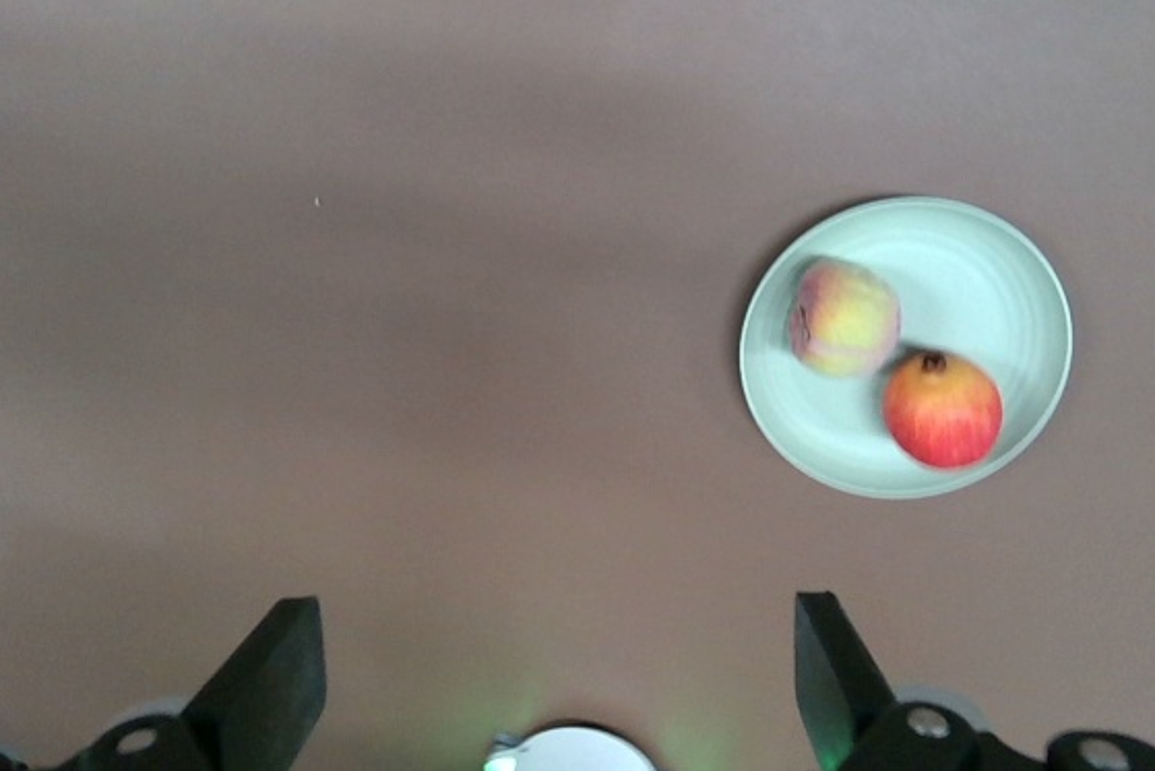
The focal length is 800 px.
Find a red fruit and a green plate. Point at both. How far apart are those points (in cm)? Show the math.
Red fruit: at (941, 404), depth ≈ 53.4 cm
Green plate: at (982, 296), depth ≈ 56.6 cm
Gap across the image ≈ 8.5 cm
Depth gap = 56.6 − 53.4 = 3.2 cm
Straight-line distance = √(gap across the image² + depth gap²) = √(8.5² + 3.2²) = 9.1 cm
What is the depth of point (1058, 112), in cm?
52.1
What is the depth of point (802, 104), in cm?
54.3
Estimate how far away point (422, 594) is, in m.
0.725
